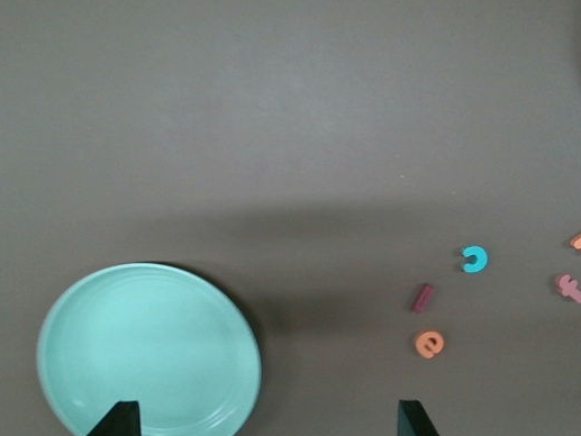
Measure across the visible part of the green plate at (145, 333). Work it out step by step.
True size: about 19.9 cm
Edge pixels: (46, 319), (255, 403)
Size in the image = sqrt((255 - 46)^2 + (403 - 319)^2) = 225 px
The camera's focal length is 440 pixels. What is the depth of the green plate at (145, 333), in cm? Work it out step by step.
Depth = focal length * true size / size in the image = 440 * 19.9 / 225 = 38.9 cm
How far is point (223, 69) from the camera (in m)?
0.364
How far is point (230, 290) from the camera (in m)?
0.403
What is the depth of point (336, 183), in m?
0.384
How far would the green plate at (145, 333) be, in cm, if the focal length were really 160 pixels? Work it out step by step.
Depth = focal length * true size / size in the image = 160 * 19.9 / 225 = 14.2 cm
